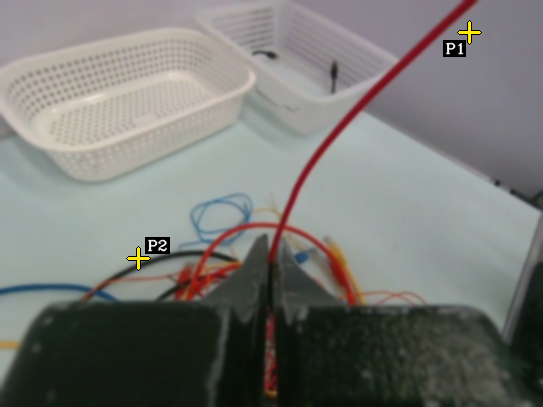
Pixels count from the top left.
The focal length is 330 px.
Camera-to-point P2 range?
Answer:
0.405 metres
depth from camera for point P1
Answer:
0.564 metres
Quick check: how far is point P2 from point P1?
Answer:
0.640 metres
